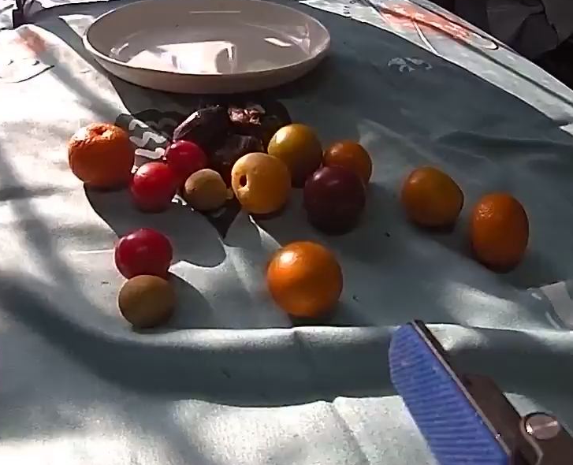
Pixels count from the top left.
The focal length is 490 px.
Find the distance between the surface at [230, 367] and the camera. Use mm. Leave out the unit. 214
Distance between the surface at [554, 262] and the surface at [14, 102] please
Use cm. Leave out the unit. 46.1
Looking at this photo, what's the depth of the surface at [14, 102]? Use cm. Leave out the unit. 38.0
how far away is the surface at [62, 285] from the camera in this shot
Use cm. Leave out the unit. 24.5
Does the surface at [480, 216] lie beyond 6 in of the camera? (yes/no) Yes
